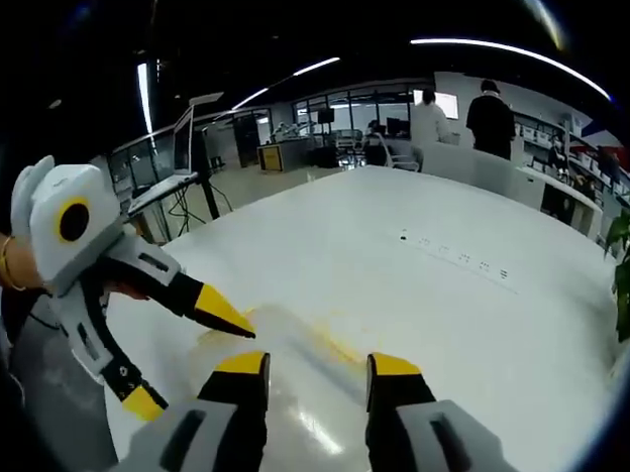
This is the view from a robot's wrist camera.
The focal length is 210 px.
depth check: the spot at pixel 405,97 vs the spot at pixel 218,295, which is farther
spot at pixel 405,97
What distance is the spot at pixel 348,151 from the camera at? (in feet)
14.0
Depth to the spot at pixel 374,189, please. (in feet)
2.2
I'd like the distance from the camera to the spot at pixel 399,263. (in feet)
1.1
